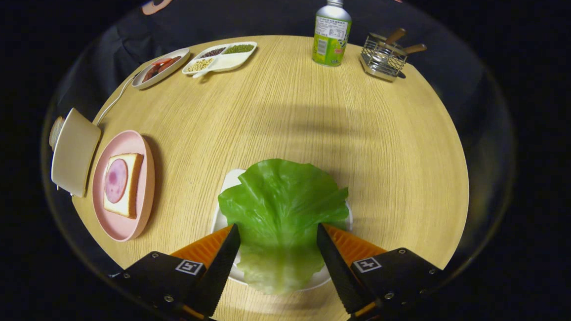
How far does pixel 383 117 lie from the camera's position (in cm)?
21.9

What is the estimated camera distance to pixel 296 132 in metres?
0.210

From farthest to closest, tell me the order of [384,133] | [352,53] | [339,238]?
[352,53] → [384,133] → [339,238]

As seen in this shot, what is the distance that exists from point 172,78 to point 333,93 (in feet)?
1.250

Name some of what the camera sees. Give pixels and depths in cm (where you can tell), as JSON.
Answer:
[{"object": "green-and-silver bottle", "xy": [331, 32]}, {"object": "pink plate", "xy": [123, 224]}, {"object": "white tray", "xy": [226, 181], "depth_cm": 18.5}, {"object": "white cord", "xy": [115, 100]}, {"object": "large green lettuce leaf", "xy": [281, 215], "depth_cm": 13.0}, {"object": "cream toaster", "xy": [73, 151]}]

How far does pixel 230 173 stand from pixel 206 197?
0.153 ft

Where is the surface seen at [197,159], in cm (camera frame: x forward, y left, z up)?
(19.9, 11.9, 0.1)

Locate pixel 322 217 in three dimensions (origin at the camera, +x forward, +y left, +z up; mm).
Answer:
(139, -35, -60)

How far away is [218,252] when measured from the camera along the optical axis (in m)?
0.089

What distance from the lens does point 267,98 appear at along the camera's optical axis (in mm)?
237

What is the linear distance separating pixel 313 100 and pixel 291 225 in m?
0.201

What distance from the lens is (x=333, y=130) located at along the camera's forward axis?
0.211 m

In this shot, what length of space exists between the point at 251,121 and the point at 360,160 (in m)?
0.160

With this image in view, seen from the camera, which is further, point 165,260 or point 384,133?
point 384,133

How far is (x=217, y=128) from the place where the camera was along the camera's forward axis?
218 mm

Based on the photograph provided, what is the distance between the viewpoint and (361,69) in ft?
0.869

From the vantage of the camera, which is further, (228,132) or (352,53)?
(352,53)

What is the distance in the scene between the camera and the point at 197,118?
0.227 meters
